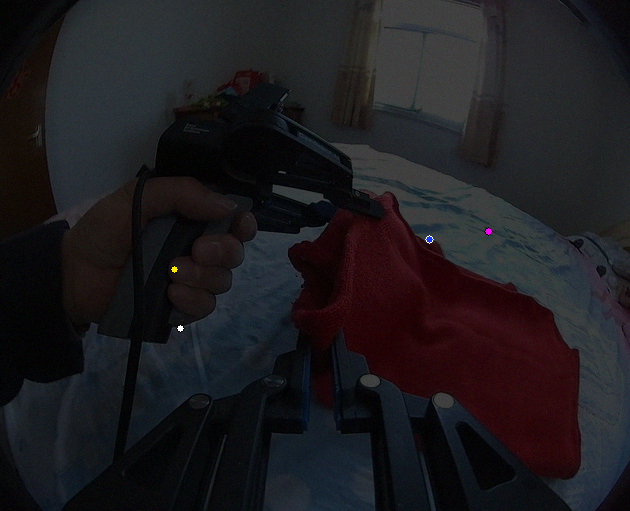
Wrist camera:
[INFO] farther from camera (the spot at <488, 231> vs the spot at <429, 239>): The spot at <488, 231>.
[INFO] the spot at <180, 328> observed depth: 17.6 cm.
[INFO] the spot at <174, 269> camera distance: 11.4 cm.
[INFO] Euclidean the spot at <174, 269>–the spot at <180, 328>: 8.8 cm.
